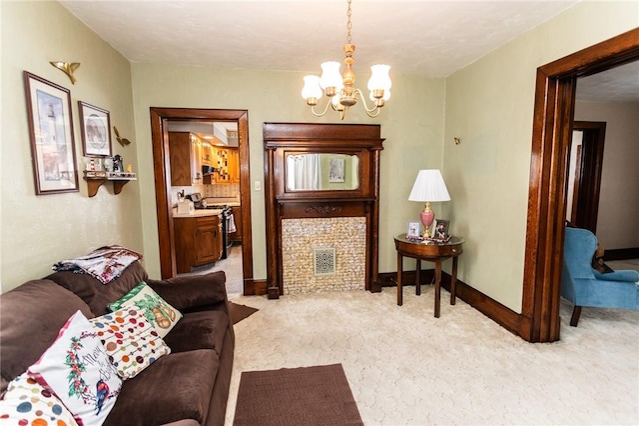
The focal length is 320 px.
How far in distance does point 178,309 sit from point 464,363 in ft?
7.04

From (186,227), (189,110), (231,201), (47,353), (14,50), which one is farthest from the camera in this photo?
(231,201)

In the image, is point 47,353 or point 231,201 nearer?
point 47,353

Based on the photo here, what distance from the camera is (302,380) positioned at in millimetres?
2172

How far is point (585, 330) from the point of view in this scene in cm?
282

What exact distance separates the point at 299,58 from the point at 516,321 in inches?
125

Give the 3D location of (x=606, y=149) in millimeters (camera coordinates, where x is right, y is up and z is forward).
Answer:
(4487, 991, 4930)

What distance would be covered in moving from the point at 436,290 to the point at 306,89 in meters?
2.25

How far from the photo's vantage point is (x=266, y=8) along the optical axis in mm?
2199

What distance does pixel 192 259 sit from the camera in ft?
15.2

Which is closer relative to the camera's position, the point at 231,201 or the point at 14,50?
the point at 14,50

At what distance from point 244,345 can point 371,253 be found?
1852 millimetres

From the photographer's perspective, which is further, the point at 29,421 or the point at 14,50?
the point at 14,50

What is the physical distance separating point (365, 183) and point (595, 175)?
3.93 metres

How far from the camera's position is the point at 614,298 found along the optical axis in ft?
9.07

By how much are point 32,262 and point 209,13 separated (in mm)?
1968

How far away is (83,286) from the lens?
5.73ft

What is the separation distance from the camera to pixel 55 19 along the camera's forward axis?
6.75ft

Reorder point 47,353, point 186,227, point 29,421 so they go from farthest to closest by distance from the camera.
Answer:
point 186,227 > point 47,353 > point 29,421

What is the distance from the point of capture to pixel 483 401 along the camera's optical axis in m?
1.97

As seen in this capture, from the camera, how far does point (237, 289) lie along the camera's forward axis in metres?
3.97

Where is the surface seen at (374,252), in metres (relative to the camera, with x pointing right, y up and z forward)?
(0.67, -0.48, 3.83)

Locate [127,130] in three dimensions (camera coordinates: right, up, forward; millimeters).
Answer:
(-1924, 824, 3156)
